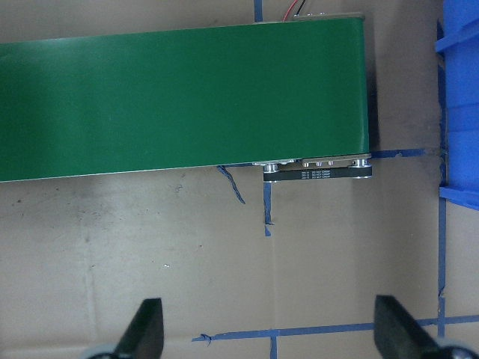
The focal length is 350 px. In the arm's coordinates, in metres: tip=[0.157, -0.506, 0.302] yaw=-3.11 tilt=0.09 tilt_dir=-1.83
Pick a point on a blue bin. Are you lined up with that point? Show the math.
Blue bin: pixel (458, 45)
Spot straight below the gripper: (245, 216)
Error right in the image ≈ 0.258 m
Error up in the image ≈ 0.207 m
Image right, in the arm's axes = (cos(yaw), sin(yaw)) = (cos(-3.11), sin(-3.11)) = (-1.000, -0.032)
Image up, in the arm's axes = (-sin(yaw), cos(yaw)) = (0.032, -1.000)
Move = error right * image right + error up * image up = 0.258 * (-1.000, -0.032) + 0.207 * (0.032, -1.000) = (-0.251, -0.215) m
Target = tip + move = (0.157, -0.506) + (-0.251, -0.215) = (-0.094, -0.721) m
Length of the move = sqrt((-0.251)^2 + (-0.215)^2) = 0.330 m
Lined up (within 0.02 m)? 0.330 >= 0.02, so no
